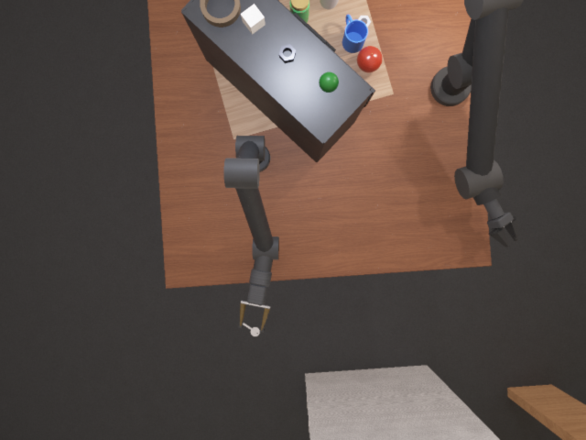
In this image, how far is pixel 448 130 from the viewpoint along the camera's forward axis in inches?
58.12

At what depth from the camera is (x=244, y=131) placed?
1476mm

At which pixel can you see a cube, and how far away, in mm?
[253, 18], 1107 mm

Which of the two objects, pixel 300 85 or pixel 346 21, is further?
pixel 346 21

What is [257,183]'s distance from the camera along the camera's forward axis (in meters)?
1.071

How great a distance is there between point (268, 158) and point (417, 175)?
494 millimetres

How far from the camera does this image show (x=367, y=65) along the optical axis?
4.647 ft

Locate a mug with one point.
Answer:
[354,34]

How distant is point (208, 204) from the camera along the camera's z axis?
1472mm

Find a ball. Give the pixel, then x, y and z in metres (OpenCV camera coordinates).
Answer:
(329, 82), at (0.089, -0.340, 1.097)

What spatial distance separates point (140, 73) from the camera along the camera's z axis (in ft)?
7.948

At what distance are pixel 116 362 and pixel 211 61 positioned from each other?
5.694ft

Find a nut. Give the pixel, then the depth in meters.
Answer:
(288,49), 1.135 meters

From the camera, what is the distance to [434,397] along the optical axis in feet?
6.388

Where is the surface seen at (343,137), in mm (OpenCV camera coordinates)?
(169, -275, 1476)

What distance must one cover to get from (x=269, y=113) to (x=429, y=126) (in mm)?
536

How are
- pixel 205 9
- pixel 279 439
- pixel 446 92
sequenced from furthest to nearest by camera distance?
pixel 279 439, pixel 446 92, pixel 205 9

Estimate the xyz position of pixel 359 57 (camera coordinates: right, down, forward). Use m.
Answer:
(0.213, -0.520, 1.424)

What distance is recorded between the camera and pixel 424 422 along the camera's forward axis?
1.716 metres

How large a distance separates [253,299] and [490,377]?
1.683 m

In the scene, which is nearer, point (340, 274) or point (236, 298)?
point (340, 274)
